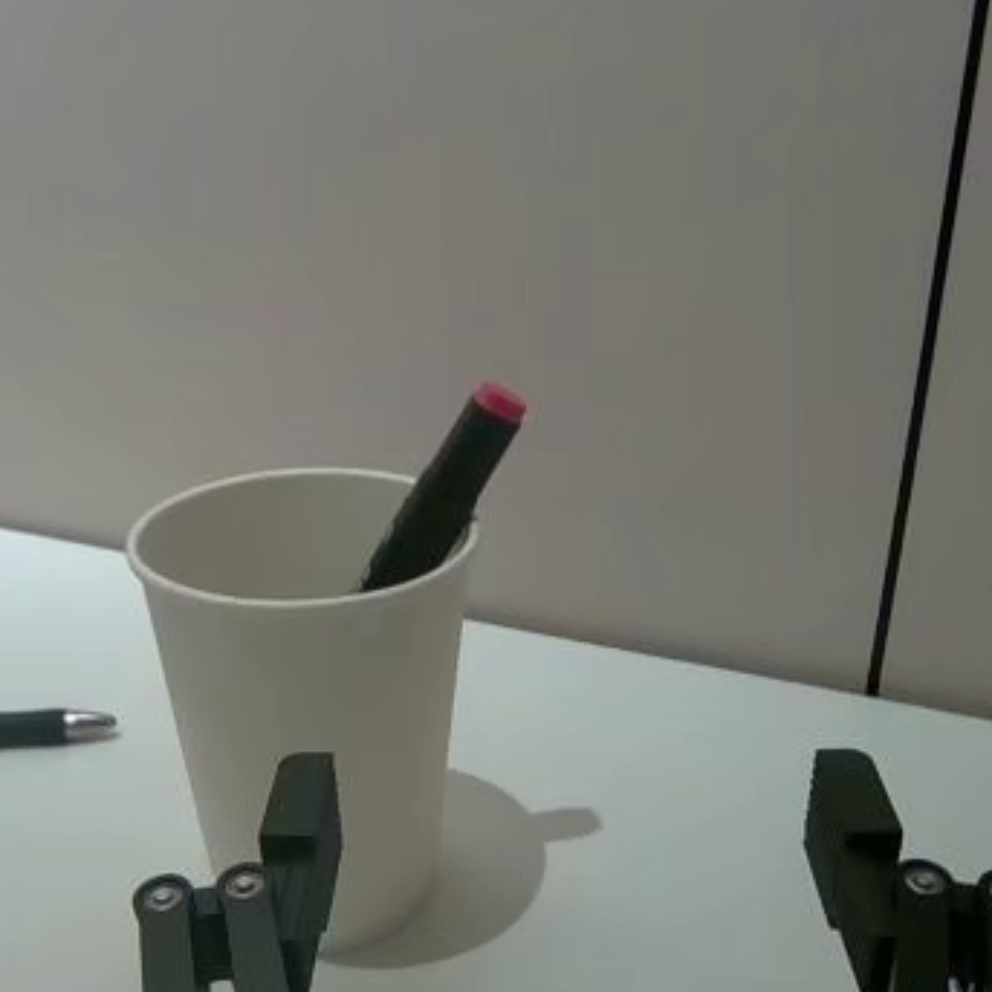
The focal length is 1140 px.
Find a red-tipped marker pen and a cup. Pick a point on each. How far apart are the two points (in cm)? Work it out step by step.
Red-tipped marker pen: pixel (435, 513), depth: about 28.9 cm
Cup: pixel (287, 660), depth: about 25.5 cm
Gap across the image: about 4.6 cm
Depth gap = 28.9 - 25.5 = 3.4 cm
Total distance = sqrt(gap across the image^2 + depth gap^2) = sqrt(4.6^2 + 3.4^2) = 5.7 cm
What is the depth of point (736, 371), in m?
0.412
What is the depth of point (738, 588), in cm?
44.6
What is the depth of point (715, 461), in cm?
42.8
